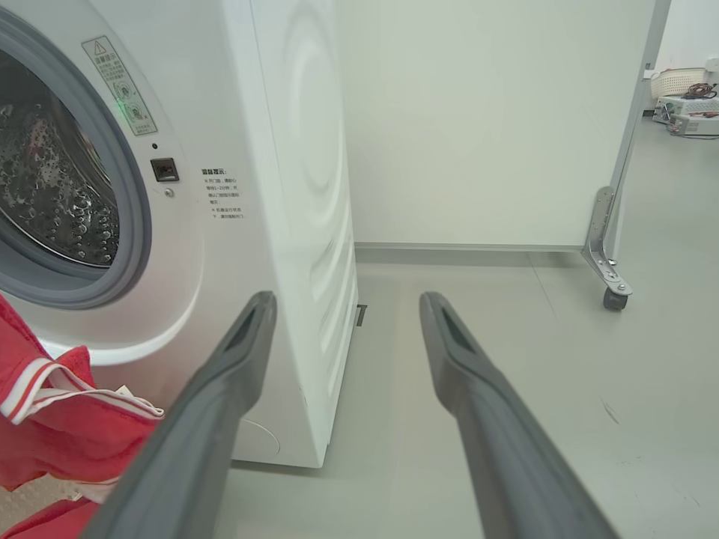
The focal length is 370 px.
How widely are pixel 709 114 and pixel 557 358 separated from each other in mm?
3045

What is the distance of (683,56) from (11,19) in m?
3.991

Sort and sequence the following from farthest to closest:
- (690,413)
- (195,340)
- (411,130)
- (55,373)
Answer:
(411,130) → (690,413) → (195,340) → (55,373)

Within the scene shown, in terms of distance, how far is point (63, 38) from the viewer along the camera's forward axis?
273 millimetres

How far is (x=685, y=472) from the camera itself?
493mm

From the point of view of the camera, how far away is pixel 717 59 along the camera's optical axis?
2.846 meters

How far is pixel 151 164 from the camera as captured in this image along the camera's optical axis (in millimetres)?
311

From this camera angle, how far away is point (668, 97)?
9.813 ft

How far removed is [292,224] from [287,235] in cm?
2.0

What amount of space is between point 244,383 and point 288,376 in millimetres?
338

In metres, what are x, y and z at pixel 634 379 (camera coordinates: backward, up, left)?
(-0.644, -0.188, -0.470)

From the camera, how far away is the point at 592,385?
637 millimetres

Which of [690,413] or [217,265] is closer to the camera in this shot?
[217,265]

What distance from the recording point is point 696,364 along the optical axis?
660 millimetres

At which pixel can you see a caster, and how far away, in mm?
(613, 299), 791 mm

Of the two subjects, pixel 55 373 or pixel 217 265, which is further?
pixel 217 265

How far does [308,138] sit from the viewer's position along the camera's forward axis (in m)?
0.438

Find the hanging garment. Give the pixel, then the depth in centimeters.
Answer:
(4,390), 20.1 centimeters

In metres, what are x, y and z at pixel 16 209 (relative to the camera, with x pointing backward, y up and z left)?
(-0.452, 0.082, 0.456)
